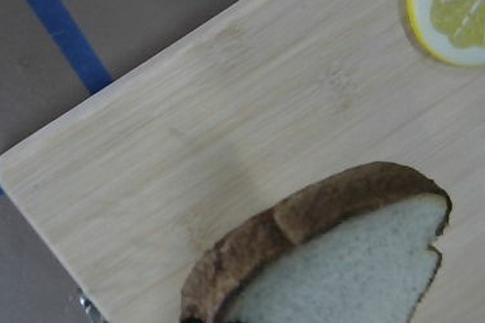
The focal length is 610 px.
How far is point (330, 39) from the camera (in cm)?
22.0
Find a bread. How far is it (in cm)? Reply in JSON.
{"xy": [325, 276], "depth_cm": 14.7}
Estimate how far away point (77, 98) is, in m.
0.223
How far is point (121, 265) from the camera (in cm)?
22.9
